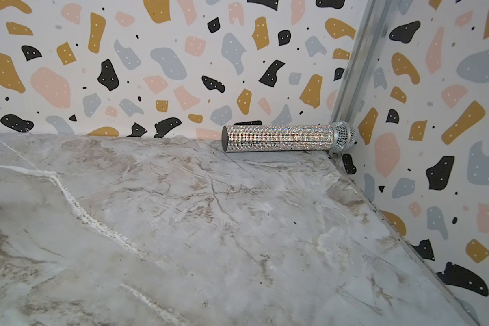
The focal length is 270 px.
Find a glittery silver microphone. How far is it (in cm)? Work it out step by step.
Position in the image: (331, 137)
Endpoints: (221, 137), (355, 137)
Size in the image = 355 − 221 = 134 px
Actual size ≈ 22.6 cm
Depth = focal length × actual size ÷ size in the image = 270 × 22.6 ÷ 134 = 45.5 cm
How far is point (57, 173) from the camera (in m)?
0.35
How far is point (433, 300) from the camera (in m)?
0.25
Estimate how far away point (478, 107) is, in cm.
29.5
